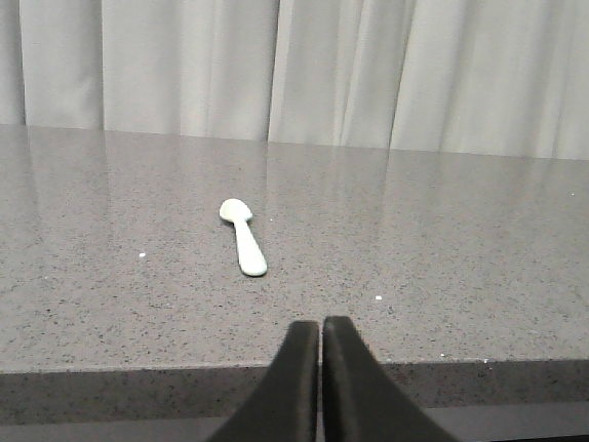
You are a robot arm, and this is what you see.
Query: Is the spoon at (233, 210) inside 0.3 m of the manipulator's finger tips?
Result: No.
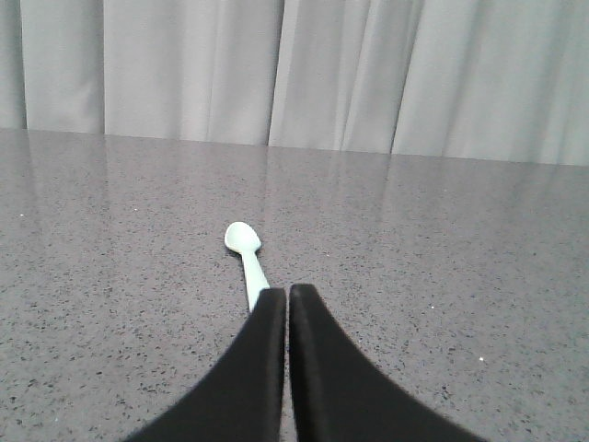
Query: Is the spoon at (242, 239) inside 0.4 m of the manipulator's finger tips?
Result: Yes.
